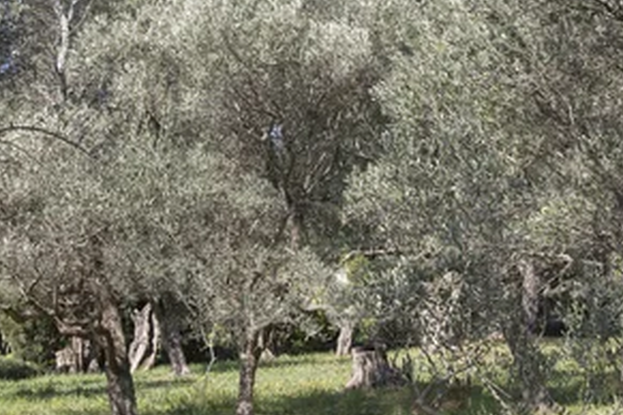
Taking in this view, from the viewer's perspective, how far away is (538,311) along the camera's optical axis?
18687 mm

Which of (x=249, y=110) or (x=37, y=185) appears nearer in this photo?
(x=37, y=185)

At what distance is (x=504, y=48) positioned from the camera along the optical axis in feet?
39.0

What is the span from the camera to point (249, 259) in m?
16.5

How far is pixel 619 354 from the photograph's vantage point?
29.7 feet

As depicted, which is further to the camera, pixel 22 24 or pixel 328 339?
pixel 328 339

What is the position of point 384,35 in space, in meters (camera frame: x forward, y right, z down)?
(21.96, 1.59, -3.75)

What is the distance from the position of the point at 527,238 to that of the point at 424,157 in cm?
131

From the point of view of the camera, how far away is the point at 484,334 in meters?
8.69

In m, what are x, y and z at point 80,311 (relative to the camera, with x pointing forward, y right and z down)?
(16.42, -3.75, 1.69)

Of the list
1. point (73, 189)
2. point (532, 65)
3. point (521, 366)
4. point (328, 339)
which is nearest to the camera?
point (521, 366)

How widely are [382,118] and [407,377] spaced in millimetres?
13083

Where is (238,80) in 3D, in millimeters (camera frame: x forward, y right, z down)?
(19824, -1421, -2493)

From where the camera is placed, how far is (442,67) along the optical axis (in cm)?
1650

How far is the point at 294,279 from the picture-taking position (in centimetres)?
1626

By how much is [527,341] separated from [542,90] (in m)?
3.70

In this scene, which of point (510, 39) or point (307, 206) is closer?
point (510, 39)

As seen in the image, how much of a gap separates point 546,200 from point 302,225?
9.83 m

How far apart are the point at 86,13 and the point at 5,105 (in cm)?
1482

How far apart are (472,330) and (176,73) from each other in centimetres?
1531

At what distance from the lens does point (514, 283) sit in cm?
946

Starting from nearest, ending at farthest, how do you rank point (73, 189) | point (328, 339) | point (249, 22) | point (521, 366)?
1. point (521, 366)
2. point (73, 189)
3. point (249, 22)
4. point (328, 339)

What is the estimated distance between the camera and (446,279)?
8.75m
